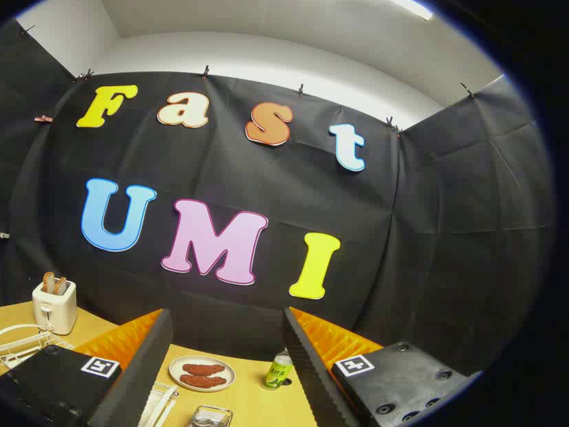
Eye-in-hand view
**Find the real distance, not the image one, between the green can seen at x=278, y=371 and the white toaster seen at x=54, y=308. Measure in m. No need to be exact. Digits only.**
0.66

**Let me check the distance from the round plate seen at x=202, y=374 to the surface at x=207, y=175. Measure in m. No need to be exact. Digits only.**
0.78

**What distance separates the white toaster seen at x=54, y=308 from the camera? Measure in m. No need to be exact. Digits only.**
0.31

